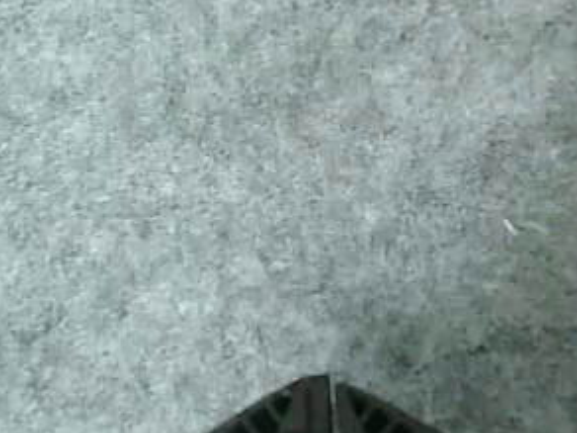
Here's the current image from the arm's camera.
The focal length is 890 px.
- Give the depth of point (x=64, y=275) relative to the camera. Say it as you would aloud.
- seven inches
- what is distance of point (x=340, y=402) to the camera
Say it as you would aloud.
- five inches
- Distance from point (x=166, y=384) to point (x=340, y=402)? Say it as you would aloud.
- two inches
- Which sits in front relative to the camera, point (x=232, y=76) or point (x=425, y=295)?
- point (x=425, y=295)
- Work out how far point (x=508, y=422) is from point (x=60, y=248). Say it as you would aloud.
- four inches
- Tell me the distance from the camera to point (x=508, y=422). Say it as you would aloud.
- six inches
- What's the depth to point (x=60, y=248)? Say it as you would aloud.
- seven inches
